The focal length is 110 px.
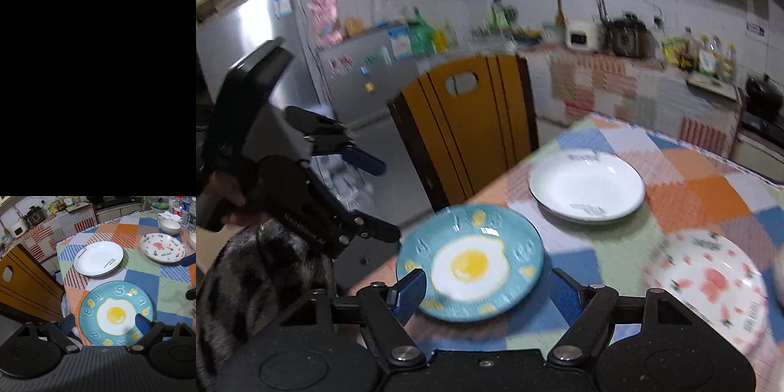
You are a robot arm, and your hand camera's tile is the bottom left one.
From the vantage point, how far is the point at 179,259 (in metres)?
0.319

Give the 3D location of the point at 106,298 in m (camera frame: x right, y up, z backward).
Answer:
(0.027, -0.012, -0.342)

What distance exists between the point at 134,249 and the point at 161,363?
0.469 m

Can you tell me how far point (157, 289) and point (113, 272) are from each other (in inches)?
6.56

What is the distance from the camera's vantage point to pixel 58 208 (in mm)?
1158

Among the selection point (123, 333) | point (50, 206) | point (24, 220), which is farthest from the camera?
point (50, 206)

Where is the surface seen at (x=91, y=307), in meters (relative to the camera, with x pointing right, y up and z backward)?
(-0.020, -0.040, -0.333)

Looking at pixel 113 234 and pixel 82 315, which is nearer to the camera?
pixel 82 315

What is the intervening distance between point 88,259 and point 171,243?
1.229ft

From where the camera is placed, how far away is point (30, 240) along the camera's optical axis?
1.078 meters

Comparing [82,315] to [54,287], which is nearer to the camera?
[82,315]

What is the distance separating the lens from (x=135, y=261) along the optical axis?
1.310 ft

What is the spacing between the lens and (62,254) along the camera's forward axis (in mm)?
546

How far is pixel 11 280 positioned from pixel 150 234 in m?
0.644

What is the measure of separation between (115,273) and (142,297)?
143 mm

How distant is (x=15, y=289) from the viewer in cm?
37.8

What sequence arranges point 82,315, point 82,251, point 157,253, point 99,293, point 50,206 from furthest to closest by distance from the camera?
point 50,206 > point 82,251 > point 157,253 > point 99,293 > point 82,315

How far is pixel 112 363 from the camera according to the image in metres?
0.050

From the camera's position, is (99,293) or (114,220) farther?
(114,220)

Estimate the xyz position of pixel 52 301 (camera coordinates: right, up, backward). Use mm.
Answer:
(-269, -43, -624)

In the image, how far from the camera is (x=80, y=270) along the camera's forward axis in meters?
0.418

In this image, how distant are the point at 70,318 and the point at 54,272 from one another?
5.396 ft

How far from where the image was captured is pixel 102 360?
5.2 centimetres
